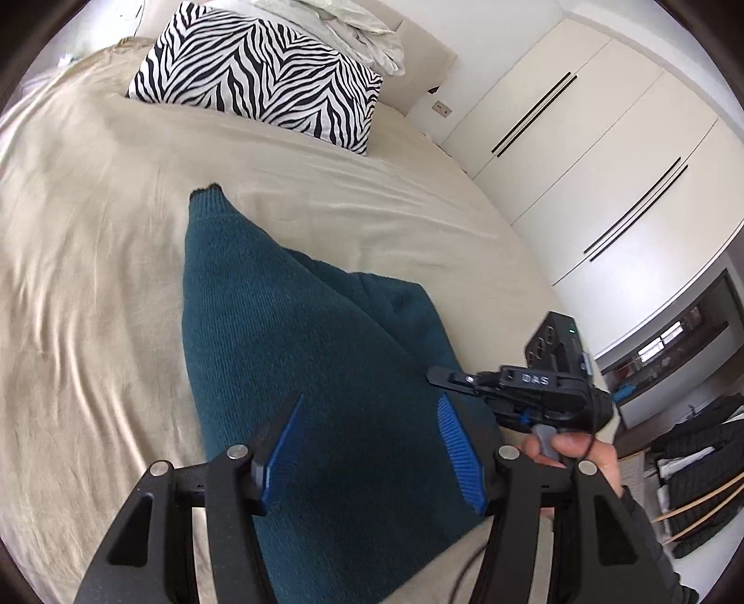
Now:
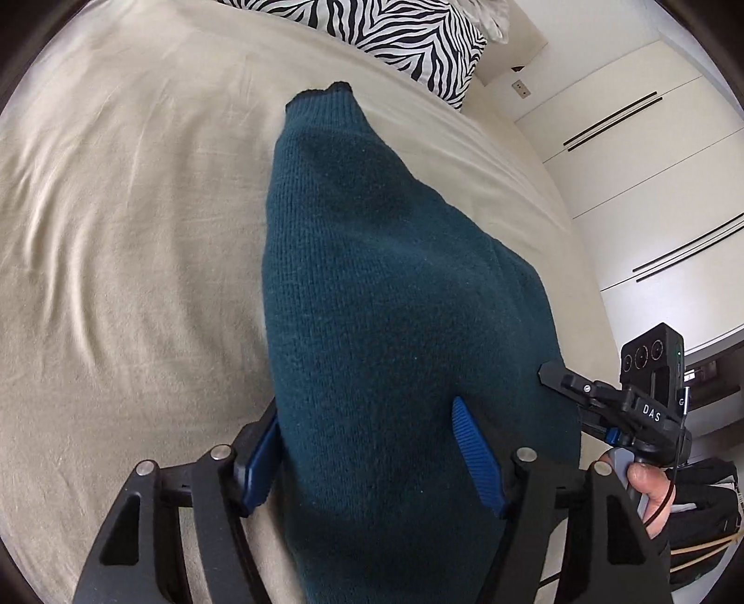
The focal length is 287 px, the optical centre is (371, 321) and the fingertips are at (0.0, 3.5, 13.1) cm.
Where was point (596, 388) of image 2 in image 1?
[478, 377]
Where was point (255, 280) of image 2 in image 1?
[177, 343]
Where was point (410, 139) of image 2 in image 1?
[294, 205]
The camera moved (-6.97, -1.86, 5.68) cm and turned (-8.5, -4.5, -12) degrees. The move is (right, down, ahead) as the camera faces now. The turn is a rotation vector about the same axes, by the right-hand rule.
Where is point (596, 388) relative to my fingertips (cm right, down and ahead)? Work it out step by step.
Same point in image 1: (478, 377)
Lens distortion: too large to triangulate
Depth by eye ≈ 15.4 cm
Right of the camera ≈ 16.1 cm
Down from the camera ≈ 4.8 cm
From the fingertips = (right, down, depth) - fingertips = (16.1, 4.8, 15.4) - (0.0, 3.5, 13.1) = (16.1, 1.3, 2.3) cm
If I closed now, would that point be between the fingertips? no
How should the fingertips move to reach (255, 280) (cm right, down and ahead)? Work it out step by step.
Same point in image 1: (177, 343)
Lens distortion: too large to triangulate
Depth by eye ≈ 11.5 cm
Right of the camera ≈ -5.0 cm
Down from the camera ≈ -1.8 cm
From the fingertips = (right, down, depth) - fingertips = (-5.0, -1.8, 11.5) - (0.0, 3.5, 13.1) = (-5.0, -5.3, -1.6) cm
If I closed now, would that point be between the fingertips? no
